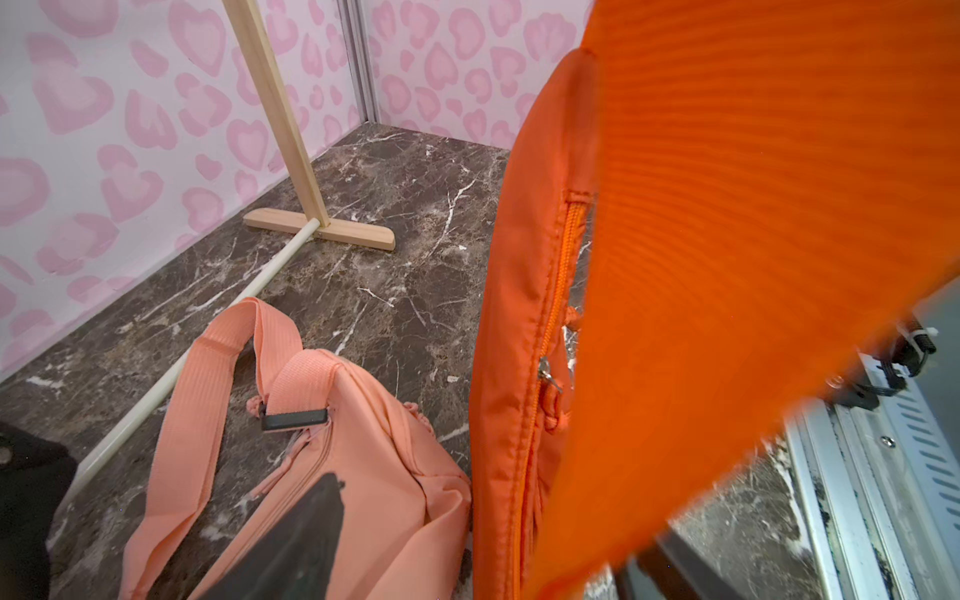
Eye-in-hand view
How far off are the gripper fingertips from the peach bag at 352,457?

0.188 m

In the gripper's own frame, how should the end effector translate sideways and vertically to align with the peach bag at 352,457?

0.087 m left, then 0.124 m down

